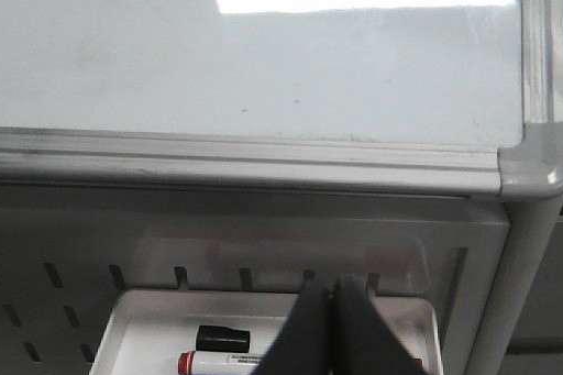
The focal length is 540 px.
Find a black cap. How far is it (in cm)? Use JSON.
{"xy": [223, 339], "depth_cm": 33.5}
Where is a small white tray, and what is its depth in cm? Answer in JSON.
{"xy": [142, 306], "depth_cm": 34.5}
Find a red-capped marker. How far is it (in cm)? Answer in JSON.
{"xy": [223, 364], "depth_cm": 32.3}
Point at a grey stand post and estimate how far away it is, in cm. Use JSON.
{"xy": [526, 285], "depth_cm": 31.3}
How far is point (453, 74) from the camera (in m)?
0.231
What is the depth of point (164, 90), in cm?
22.8
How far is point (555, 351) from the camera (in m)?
1.112
